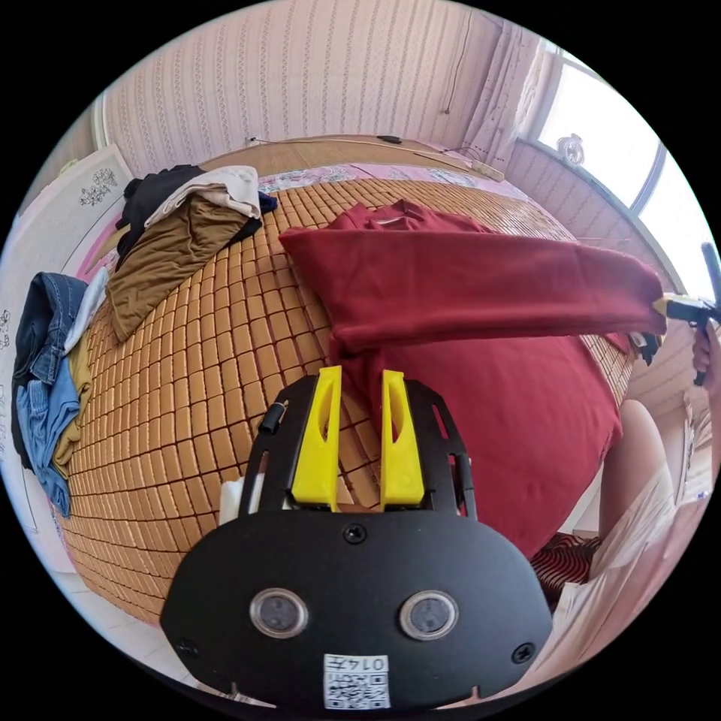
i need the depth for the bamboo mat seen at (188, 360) 209 mm
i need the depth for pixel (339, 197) 392 mm
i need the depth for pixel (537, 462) 187 mm
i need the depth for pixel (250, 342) 225 mm
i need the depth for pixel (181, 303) 240 mm
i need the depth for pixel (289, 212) 352 mm
